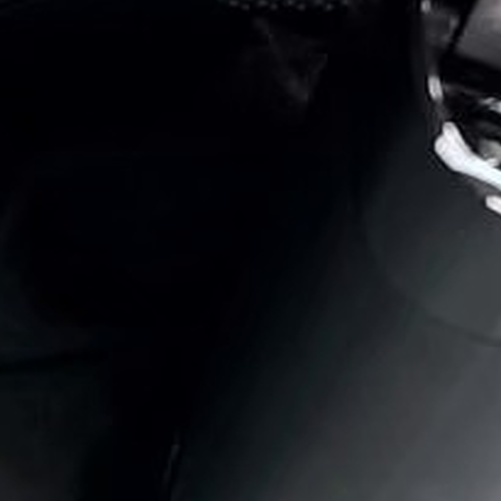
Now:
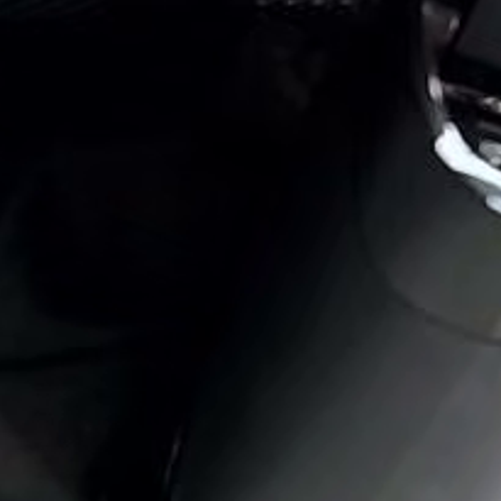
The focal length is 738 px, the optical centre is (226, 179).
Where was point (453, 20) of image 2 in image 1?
on the gripper
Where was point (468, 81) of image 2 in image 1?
on the gripper
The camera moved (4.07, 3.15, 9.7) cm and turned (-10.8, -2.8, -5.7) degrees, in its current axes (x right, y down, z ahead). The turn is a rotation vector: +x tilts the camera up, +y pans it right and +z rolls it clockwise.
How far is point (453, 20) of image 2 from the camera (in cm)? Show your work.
Same point in image 1: it moves with the camera, so can't triangulate
Depth ≈ 6.1 cm
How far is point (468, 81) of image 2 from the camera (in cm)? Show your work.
Same point in image 1: it moves with the camera, so can't triangulate
Depth ≈ 6.2 cm
